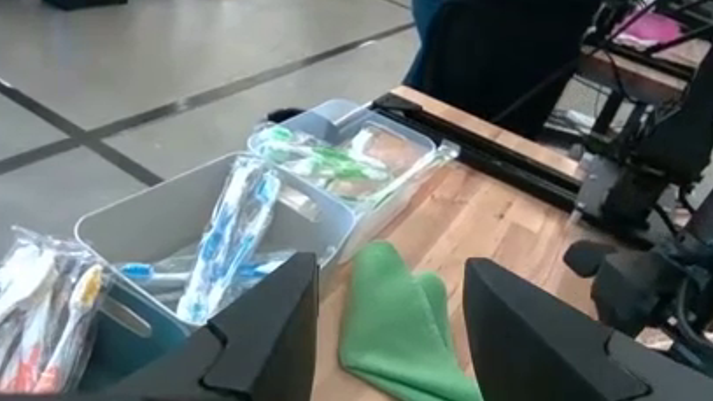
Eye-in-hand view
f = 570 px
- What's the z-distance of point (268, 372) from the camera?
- Roughly 0.066 meters.
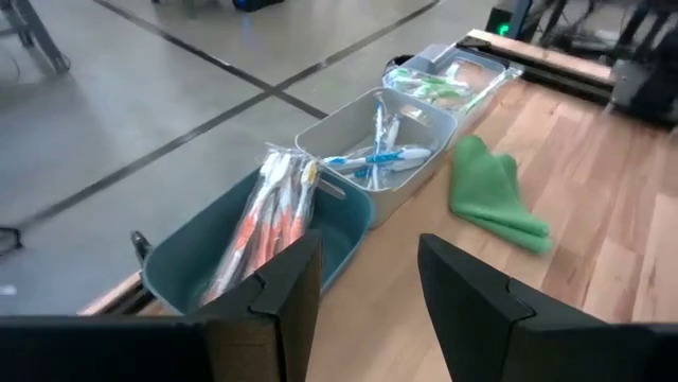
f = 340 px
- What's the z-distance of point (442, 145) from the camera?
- Roughly 0.487 meters.
